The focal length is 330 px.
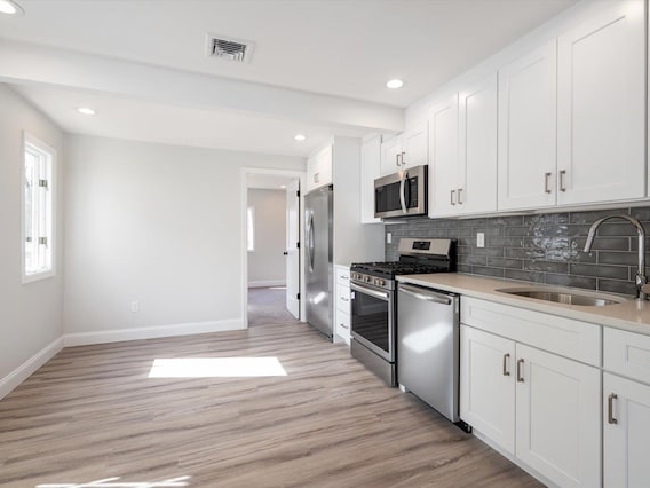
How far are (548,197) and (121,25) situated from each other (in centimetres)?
259

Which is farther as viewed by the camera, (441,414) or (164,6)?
(441,414)

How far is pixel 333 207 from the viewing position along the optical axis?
383 centimetres

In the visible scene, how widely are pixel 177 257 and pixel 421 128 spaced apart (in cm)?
324

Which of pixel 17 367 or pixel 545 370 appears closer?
pixel 545 370

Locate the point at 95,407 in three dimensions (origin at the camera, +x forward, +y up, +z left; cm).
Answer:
(242, -118, 166)

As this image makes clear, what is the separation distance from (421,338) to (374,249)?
1.82 meters

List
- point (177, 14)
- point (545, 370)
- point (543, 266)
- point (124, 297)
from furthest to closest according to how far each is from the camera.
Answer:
point (124, 297), point (543, 266), point (177, 14), point (545, 370)

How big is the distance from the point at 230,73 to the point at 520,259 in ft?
8.09

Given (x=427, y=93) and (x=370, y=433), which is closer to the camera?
(x=370, y=433)

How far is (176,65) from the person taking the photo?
2.34 m

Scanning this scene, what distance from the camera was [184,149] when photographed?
13.9 ft

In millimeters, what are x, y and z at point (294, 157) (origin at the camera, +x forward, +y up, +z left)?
(4818, 1247, 436)

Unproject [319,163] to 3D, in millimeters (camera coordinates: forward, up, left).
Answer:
(4314, 1043, 64)

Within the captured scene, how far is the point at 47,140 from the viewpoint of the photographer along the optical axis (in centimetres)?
334

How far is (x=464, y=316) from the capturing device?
78.4 inches

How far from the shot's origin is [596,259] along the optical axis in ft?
6.14

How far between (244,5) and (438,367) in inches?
93.7

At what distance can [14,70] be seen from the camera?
6.73 feet

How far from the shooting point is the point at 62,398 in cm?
256

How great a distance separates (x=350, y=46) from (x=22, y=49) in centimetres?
202

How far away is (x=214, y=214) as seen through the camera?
14.4 ft

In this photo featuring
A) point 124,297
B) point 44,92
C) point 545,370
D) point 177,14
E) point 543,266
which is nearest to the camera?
point 545,370
